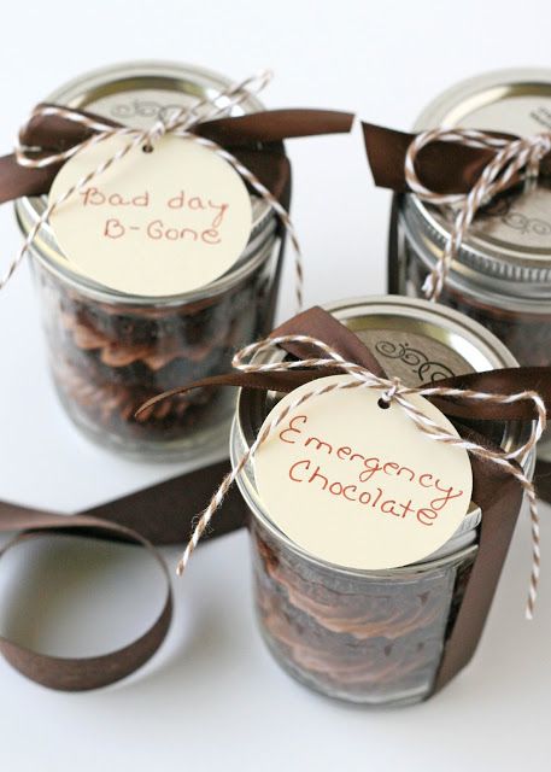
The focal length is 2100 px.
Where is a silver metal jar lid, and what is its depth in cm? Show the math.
Position in the image: (402, 356)
Opposite edges: (238, 479), (486, 329)
Apparent size = √((486 - 238)² + (479 - 329)²) = 290 px
Actual size ≈ 8.3 cm
Depth = focal length × actual size / apparent size = 2100 × 8.3 / 290 = 60.1 cm
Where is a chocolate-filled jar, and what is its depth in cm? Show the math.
Position in the image: (369, 603)
Opposite edges: (336, 697), (416, 303)
Apparent size = √((416 - 336)² + (697 - 303)²) = 402 px
Actual size ≈ 11.6 cm
Depth = focal length × actual size / apparent size = 2100 × 11.6 / 402 = 60.6 cm
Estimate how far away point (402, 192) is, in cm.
65.3
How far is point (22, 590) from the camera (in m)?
0.661
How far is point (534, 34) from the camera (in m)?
0.820
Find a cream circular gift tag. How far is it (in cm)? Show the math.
Position in the image: (361, 479)
Opposite edges: (262, 445), (464, 515)
Apparent size = √((464 - 262)² + (515 - 445)²) = 214 px
Actual size ≈ 5.8 cm
Depth = focal length × actual size / apparent size = 2100 × 5.8 / 214 = 56.9 cm
